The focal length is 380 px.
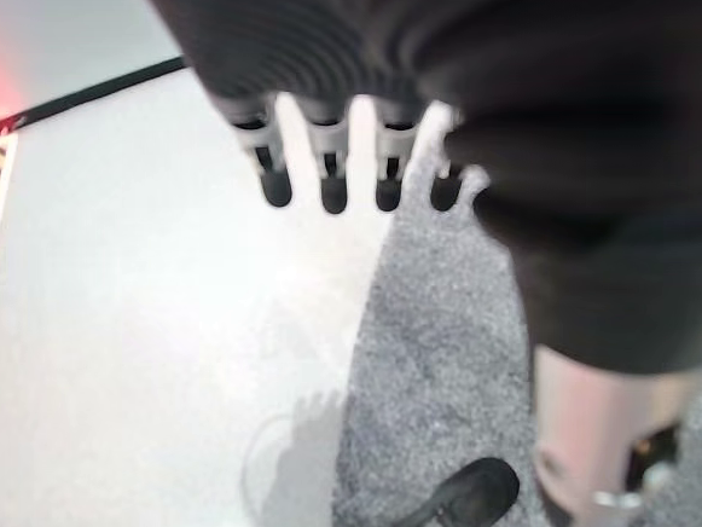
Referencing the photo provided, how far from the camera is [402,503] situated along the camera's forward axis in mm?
468

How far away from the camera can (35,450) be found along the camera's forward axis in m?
0.55

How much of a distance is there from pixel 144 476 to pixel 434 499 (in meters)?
0.40

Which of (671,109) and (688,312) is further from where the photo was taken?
(688,312)

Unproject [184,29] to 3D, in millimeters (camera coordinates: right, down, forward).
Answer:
(-23, -33, 56)

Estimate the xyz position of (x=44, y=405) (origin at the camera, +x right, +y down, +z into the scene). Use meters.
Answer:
(-0.474, 0.220, 0.585)

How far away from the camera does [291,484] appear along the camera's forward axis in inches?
19.51

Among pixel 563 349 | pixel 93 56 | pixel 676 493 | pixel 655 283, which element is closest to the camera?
pixel 655 283

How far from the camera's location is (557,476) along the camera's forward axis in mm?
171

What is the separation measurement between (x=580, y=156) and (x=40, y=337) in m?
0.81

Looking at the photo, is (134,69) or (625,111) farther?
(134,69)

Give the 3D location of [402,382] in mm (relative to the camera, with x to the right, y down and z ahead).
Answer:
(77, 176, 541)

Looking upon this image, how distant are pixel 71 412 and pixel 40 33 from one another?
30.76 inches

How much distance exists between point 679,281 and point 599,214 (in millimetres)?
32

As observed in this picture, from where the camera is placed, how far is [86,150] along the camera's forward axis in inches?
33.31

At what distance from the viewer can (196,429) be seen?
21.40 inches

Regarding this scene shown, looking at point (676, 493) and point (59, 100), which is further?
point (59, 100)

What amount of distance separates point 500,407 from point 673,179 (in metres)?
0.51

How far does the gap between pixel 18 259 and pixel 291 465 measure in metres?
0.65

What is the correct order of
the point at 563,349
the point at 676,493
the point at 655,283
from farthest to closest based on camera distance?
the point at 676,493 > the point at 563,349 > the point at 655,283

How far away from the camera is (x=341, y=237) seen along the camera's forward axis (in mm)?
672

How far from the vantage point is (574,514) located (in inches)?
6.93

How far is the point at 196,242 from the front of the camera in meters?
0.70
